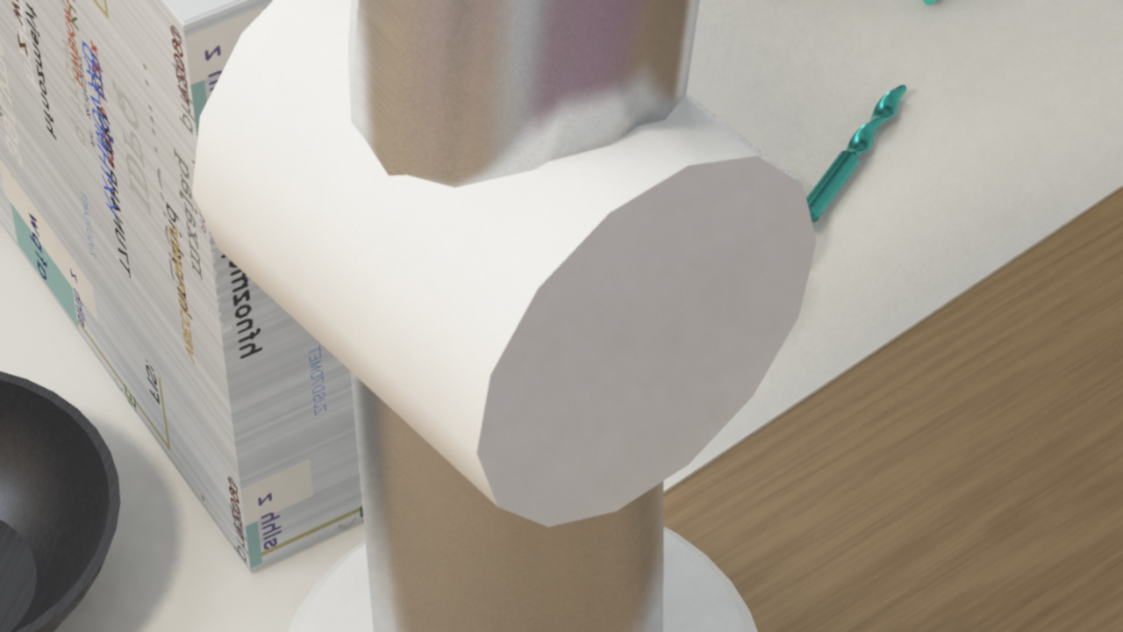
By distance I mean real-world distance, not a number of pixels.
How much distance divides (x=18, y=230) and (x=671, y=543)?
246 millimetres

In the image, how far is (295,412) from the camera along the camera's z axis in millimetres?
988

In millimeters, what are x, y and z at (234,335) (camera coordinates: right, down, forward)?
(-86, 5, 955)

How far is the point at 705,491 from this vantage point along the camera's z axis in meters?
1.042

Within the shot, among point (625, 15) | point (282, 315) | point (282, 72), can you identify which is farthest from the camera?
point (282, 315)

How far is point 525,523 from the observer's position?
2.804 ft

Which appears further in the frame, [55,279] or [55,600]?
[55,279]

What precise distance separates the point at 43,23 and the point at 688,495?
22.7cm

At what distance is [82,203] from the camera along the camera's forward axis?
1025 mm

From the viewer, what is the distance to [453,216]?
780mm

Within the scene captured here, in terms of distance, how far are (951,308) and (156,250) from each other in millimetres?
254

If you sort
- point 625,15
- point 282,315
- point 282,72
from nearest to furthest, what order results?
point 625,15 → point 282,72 → point 282,315

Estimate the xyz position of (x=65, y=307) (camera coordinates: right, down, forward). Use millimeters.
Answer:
(-149, -2, 1091)

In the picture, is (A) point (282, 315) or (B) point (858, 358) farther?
(B) point (858, 358)

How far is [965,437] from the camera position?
1.054 metres

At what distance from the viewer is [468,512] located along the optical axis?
2.800 ft

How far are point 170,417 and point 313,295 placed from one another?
0.226m

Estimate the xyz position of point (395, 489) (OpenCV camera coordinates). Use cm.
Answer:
(-3.9, 4.1, 86.3)

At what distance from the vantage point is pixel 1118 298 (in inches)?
43.01

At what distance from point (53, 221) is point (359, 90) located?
0.289m

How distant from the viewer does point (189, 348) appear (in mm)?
986

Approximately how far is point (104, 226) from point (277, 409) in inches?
3.05
